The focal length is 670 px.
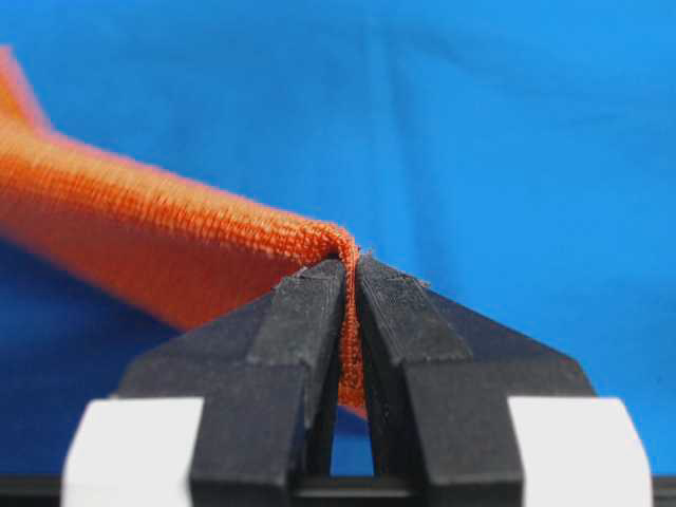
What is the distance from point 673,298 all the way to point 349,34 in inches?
8.20

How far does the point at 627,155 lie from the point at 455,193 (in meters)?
0.090

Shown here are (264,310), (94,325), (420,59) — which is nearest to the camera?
(264,310)

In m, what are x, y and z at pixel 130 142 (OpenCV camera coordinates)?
(-0.097, -0.054, 0.335)

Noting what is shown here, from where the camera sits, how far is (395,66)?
0.353 meters

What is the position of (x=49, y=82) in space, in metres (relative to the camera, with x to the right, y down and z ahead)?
(-0.144, -0.087, 0.350)

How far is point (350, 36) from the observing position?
361 mm

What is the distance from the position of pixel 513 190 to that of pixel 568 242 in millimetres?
35

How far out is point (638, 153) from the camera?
0.332m

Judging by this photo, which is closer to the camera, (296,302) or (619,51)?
(296,302)

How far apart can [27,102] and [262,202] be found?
13.6cm

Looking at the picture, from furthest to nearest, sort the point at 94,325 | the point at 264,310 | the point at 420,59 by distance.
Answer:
the point at 420,59 > the point at 94,325 > the point at 264,310

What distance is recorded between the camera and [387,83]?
34.8 centimetres

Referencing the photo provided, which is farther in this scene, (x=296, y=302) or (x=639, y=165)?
(x=639, y=165)

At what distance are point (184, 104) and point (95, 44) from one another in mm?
64

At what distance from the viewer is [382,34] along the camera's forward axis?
1.185ft

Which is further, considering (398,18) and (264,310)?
(398,18)

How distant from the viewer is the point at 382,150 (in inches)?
13.08

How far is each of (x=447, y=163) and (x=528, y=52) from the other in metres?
0.084

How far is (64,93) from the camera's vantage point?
0.347 m

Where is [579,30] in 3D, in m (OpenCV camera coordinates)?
(0.137, -0.119, 0.362)

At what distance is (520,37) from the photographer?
0.360m

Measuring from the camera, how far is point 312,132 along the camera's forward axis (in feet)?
1.105
